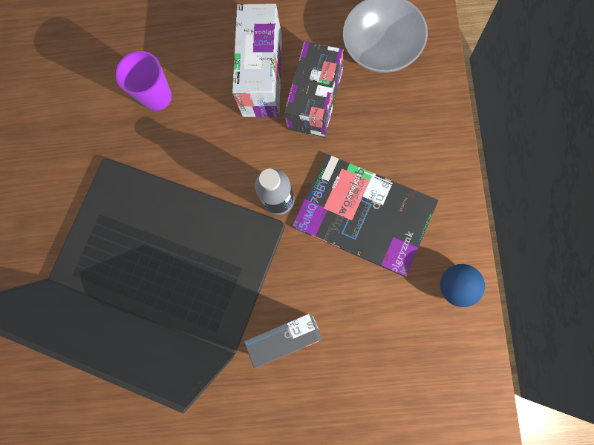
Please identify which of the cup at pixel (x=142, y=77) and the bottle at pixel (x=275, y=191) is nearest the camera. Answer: bottle
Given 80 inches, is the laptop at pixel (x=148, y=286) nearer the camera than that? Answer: yes
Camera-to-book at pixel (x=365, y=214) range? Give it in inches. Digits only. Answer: 34.7
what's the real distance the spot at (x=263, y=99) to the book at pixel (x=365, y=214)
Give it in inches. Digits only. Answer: 9.9
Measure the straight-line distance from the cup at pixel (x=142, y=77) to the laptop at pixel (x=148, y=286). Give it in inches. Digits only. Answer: 14.4
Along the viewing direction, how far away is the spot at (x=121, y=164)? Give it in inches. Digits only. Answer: 36.5
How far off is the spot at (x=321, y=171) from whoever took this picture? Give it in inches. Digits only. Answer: 35.5
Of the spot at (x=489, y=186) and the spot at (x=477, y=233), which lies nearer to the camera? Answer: spot at (x=477, y=233)
